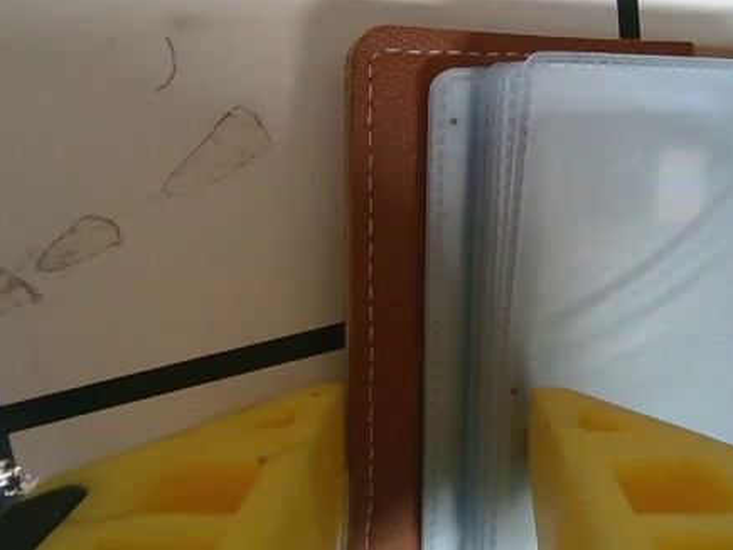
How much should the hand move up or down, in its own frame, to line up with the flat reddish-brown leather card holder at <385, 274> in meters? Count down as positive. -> -0.021
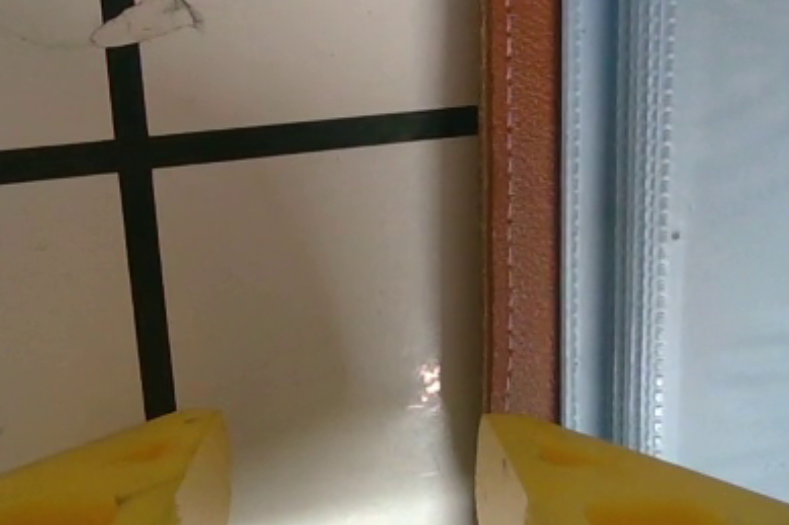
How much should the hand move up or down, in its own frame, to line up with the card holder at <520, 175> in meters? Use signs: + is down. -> -0.025
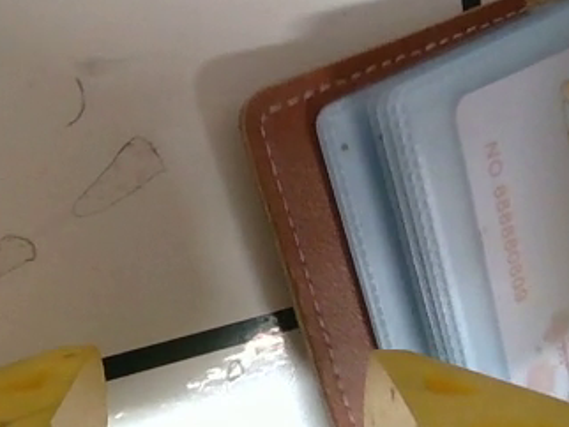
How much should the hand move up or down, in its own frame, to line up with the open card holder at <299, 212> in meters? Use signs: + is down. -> -0.013
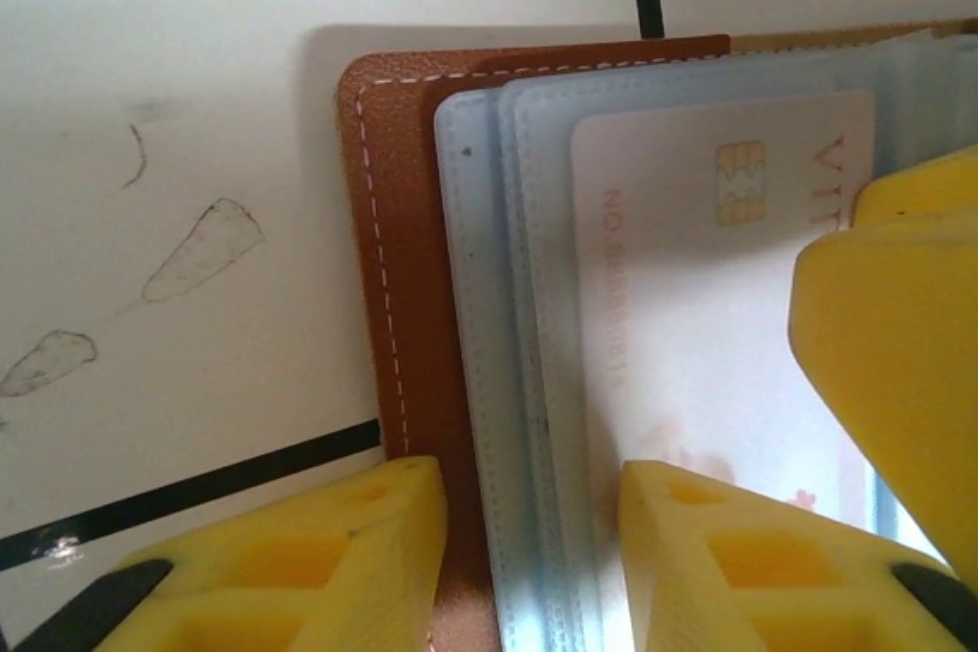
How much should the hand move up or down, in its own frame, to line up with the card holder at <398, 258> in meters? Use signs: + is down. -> -0.032
